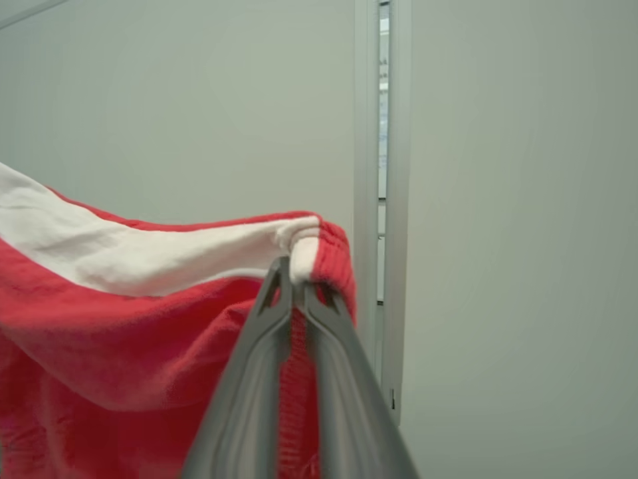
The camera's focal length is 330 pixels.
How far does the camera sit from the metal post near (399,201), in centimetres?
The depth is 44.2 cm.
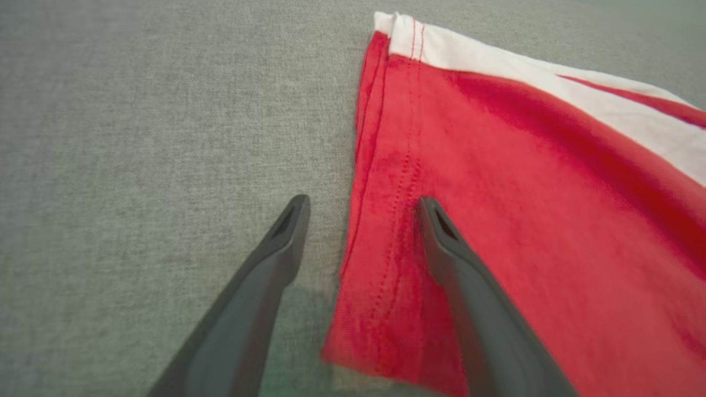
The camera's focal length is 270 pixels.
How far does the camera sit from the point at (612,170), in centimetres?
The depth is 11.9 cm.
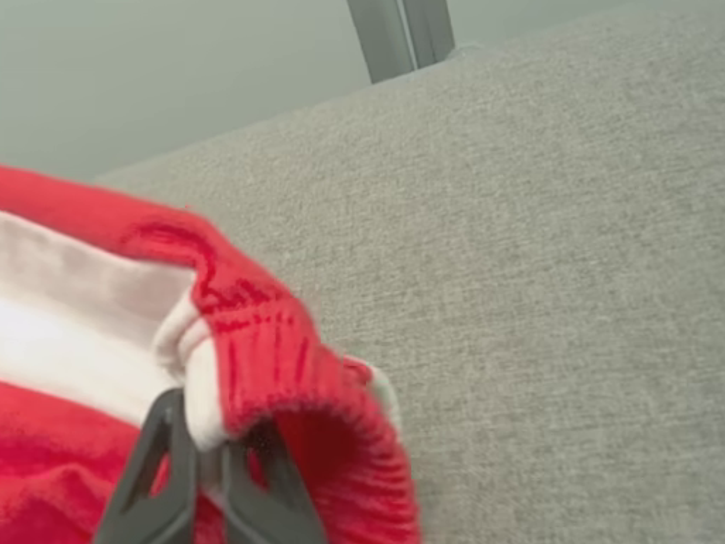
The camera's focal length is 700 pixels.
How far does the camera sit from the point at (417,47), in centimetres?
The depth is 63.4 cm.
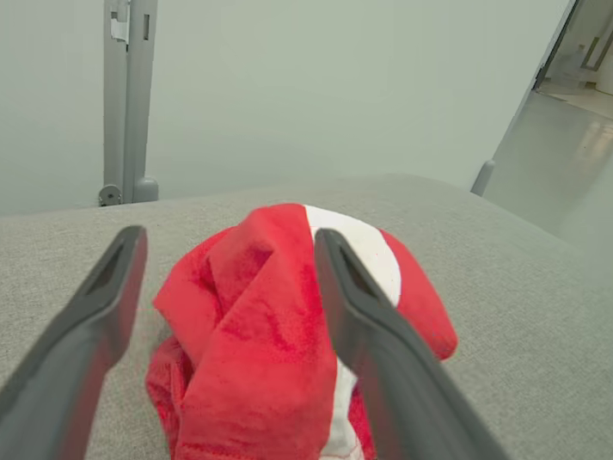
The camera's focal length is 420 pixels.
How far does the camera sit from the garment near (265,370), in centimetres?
The depth is 15.7 cm.
